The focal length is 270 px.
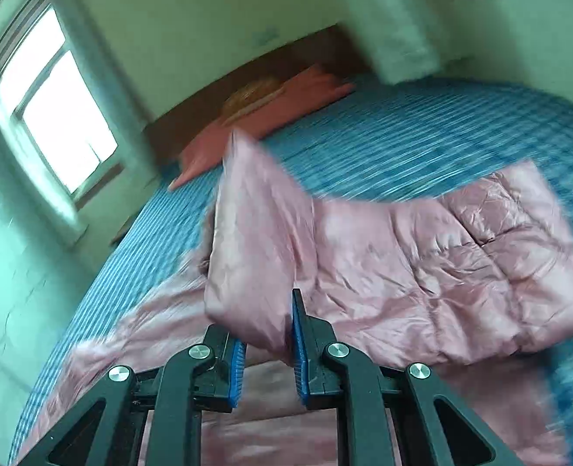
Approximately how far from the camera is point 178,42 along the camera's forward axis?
1.298m

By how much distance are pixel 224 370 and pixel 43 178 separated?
256.4cm

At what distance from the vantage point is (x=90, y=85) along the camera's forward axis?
115.4cm

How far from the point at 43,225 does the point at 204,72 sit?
1.971 metres

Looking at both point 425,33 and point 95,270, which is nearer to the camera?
point 425,33

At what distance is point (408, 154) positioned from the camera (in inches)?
17.24

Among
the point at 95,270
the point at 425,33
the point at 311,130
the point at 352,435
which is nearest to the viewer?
the point at 352,435

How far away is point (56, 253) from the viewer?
68.56 inches

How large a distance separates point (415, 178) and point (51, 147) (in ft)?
8.581

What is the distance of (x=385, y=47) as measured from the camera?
0.582 meters

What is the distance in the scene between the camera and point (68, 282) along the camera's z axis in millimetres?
1757

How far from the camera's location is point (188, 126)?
1.516 metres

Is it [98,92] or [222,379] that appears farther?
[98,92]

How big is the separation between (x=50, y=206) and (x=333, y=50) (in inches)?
96.78

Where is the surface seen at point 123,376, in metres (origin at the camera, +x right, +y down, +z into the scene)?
(-0.047, 0.042, 0.060)

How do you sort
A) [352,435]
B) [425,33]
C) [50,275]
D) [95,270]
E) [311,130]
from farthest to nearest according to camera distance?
[95,270] → [50,275] → [311,130] → [425,33] → [352,435]

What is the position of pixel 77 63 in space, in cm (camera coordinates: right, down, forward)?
(-132.0, -109.9, 105.5)

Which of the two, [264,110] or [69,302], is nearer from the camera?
[264,110]

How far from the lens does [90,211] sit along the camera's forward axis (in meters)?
1.757

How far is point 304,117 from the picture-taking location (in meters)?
1.115

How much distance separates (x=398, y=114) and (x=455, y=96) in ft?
0.630

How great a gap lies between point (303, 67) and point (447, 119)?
1.220 m

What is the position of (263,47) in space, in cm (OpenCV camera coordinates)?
(-12.5, -117.6, 139.7)
